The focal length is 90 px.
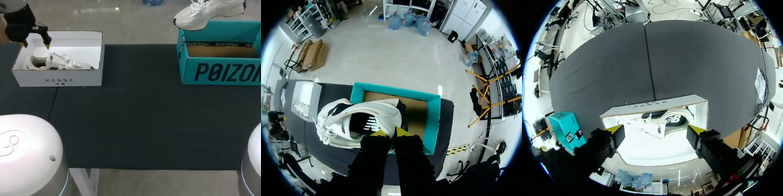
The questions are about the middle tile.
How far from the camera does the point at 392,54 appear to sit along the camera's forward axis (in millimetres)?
1468

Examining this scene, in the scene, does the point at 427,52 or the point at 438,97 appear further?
the point at 427,52

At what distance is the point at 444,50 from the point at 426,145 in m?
2.067

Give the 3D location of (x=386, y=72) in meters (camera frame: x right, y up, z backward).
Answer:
(-0.096, 0.387, -1.387)

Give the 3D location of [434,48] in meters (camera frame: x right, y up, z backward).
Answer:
(0.954, 1.062, -1.547)

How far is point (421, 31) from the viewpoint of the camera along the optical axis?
1579 millimetres

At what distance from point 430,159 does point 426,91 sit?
3.577ft

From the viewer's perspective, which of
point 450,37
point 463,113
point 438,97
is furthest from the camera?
point 450,37

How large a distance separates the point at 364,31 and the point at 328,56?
1066mm

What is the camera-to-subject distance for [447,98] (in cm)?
131.7

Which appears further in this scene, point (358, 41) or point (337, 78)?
point (358, 41)

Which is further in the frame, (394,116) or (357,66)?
(357,66)

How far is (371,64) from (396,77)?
0.492 m

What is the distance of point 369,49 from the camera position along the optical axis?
1.492m

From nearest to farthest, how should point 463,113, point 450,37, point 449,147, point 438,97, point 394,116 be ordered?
point 394,116, point 438,97, point 449,147, point 463,113, point 450,37

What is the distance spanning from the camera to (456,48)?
1.627m

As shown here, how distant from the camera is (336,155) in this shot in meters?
0.419

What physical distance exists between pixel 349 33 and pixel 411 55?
1754 millimetres

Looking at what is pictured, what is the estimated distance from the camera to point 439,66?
1.444 meters

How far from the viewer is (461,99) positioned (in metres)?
1.322

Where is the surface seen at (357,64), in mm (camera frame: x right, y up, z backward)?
(-645, 580, -1418)

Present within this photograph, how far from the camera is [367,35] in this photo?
159.6 centimetres

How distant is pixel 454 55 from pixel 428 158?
7.304 feet
